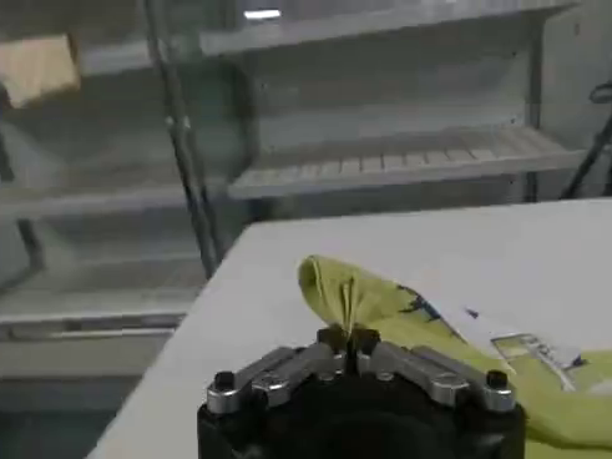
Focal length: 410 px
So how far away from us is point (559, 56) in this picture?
116.8 centimetres

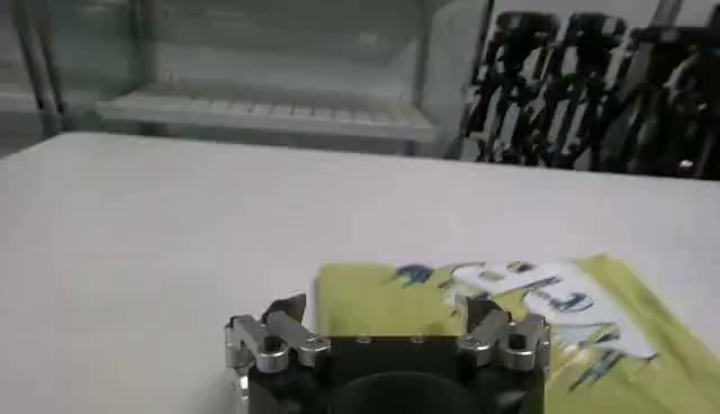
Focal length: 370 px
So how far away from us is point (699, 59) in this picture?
122.0 centimetres

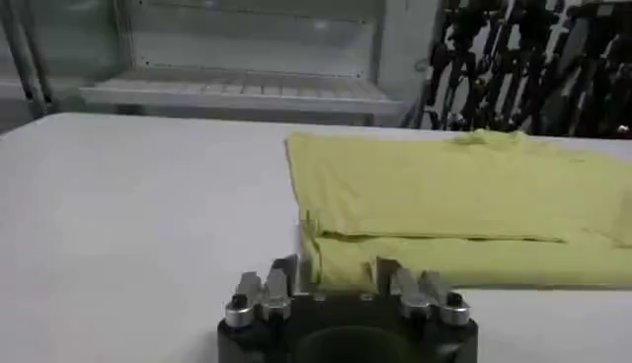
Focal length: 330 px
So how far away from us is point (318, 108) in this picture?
96.1 centimetres

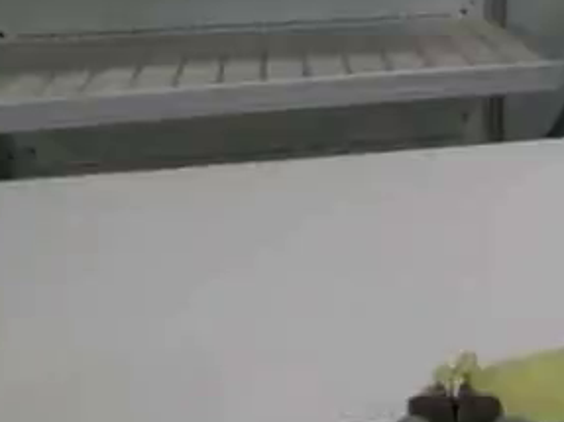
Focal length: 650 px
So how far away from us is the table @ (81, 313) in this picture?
29.6 centimetres

